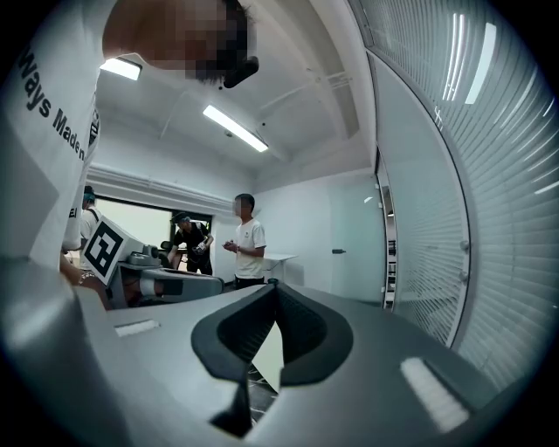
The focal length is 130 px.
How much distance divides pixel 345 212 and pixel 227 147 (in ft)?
9.721

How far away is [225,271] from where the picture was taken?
10.631ft

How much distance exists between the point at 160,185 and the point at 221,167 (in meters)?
1.666

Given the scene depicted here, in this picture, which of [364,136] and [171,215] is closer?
[364,136]

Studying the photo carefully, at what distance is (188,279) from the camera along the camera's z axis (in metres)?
0.136

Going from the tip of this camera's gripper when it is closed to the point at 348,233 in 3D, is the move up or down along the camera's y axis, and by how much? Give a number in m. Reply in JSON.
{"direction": "down", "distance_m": 0.186}

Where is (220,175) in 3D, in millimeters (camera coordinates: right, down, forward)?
(-1423, -1136, 3098)

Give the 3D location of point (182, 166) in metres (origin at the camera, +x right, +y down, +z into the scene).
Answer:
(-1.978, -1.122, 2.306)

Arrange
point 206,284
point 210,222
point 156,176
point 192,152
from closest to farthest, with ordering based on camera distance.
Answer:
point 206,284 < point 156,176 < point 192,152 < point 210,222

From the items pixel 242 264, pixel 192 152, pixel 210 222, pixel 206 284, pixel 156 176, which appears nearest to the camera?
pixel 206 284

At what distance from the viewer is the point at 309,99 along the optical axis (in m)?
1.761

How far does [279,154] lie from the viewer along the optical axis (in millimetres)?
2874

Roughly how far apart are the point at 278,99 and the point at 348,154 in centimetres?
180.1

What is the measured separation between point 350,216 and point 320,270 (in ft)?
3.811

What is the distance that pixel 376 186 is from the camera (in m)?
1.955

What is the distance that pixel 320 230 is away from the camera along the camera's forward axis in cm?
255.9

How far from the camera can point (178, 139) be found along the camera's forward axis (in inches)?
84.94

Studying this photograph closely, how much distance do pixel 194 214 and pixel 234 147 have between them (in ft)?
6.167

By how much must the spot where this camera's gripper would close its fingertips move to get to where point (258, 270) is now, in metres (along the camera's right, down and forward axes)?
(-0.183, 0.476, 1.230)

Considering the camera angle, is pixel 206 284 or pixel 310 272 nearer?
pixel 206 284

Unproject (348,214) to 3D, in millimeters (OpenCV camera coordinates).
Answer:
(1289, -103, 2204)

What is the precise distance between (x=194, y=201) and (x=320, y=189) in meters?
2.775

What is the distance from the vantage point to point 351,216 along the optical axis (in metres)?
2.169

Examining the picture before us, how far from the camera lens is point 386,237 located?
5.906 feet

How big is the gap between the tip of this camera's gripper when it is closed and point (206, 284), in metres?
0.098

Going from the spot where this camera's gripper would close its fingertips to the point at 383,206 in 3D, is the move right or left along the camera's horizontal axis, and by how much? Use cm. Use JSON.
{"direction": "right", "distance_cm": 179.7}

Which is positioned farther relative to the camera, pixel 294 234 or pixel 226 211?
pixel 226 211
